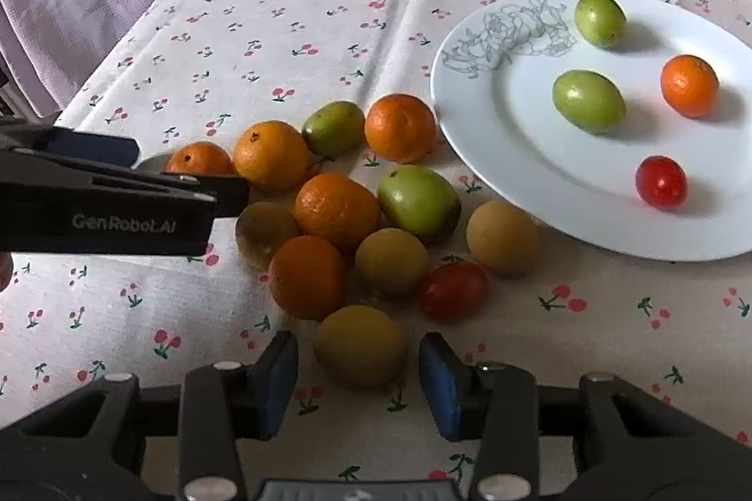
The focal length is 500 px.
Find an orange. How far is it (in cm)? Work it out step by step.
Pixel: (398, 128)
Edge pixels: (364, 128), (435, 128)
Size in pixels = 435 − 364 = 71 px
True size ≈ 3.2 cm
Depth = focal length × true size ÷ size in pixels = 500 × 3.2 ÷ 71 = 22.5 cm
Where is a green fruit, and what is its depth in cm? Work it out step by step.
Pixel: (417, 201)
Edge pixels: (380, 181), (457, 222)
Size in pixels = √((457 − 380)² + (222 − 181)²) = 87 px
True size ≈ 3.4 cm
Depth = focal length × true size ÷ size in pixels = 500 × 3.4 ÷ 87 = 19.5 cm
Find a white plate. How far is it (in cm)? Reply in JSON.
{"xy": [744, 159], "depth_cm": 18.6}
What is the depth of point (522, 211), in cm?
17.9
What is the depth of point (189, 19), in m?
0.371
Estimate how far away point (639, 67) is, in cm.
23.6
